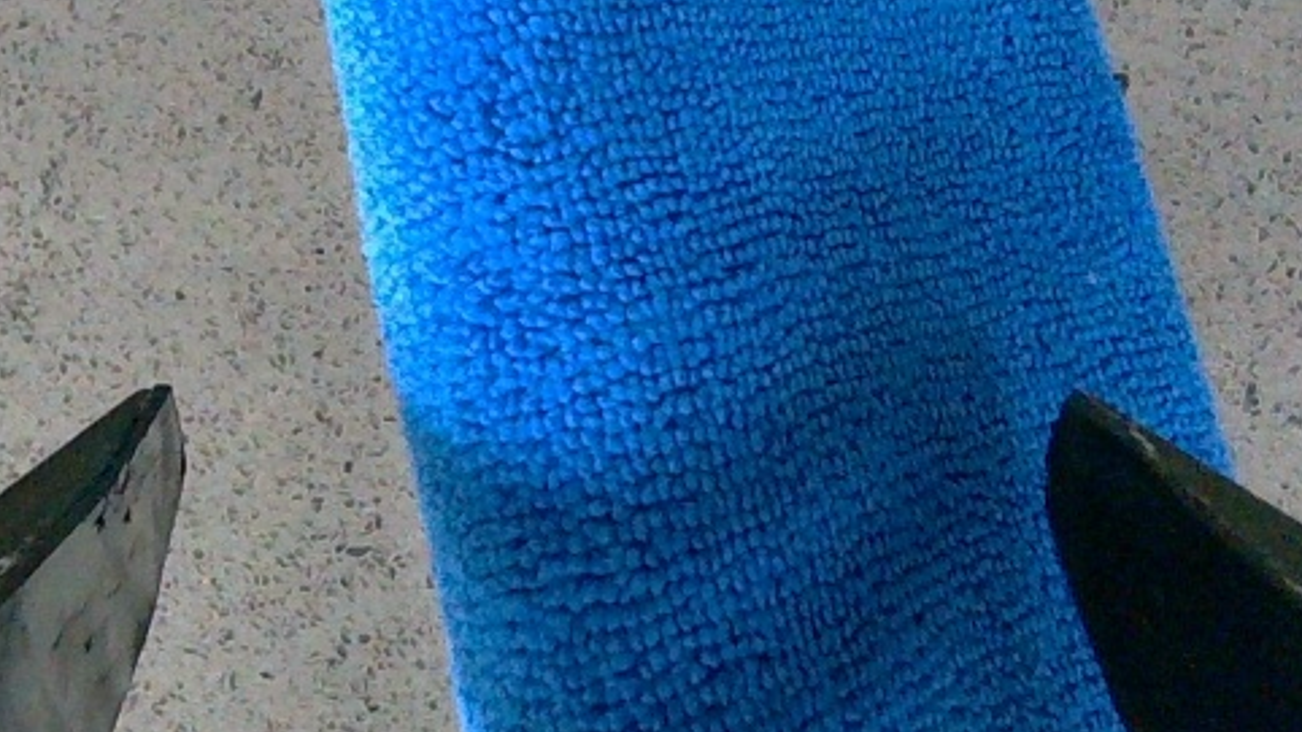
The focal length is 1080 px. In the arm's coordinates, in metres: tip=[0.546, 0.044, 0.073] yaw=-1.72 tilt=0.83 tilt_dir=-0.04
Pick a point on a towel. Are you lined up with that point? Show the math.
Towel: pixel (722, 166)
Going straight down, the gripper lands at: (599, 435)
Offset right in the image: about 0.012 m
Offset up in the image: about 0.024 m
Image right, in the arm's axes = (cos(yaw), sin(yaw)) = (cos(-1.72), sin(-1.72)) = (-0.149, -0.989)
Image up, in the arm's axes = (-sin(yaw), cos(yaw)) = (0.989, -0.149)
Move = offset right * image right + offset up * image up = 0.012 * (-0.149, -0.989) + 0.024 * (0.989, -0.149) = (0.022, -0.015) m
Target = tip + move = (0.546, 0.044) + (0.022, -0.015) = (0.568, 0.029) m
Distance to move = sqrt(0.022^2 + (-0.015)^2) = 0.027 m
Lined up (within 0.02 m)? 0.027 >= 0.02, so no
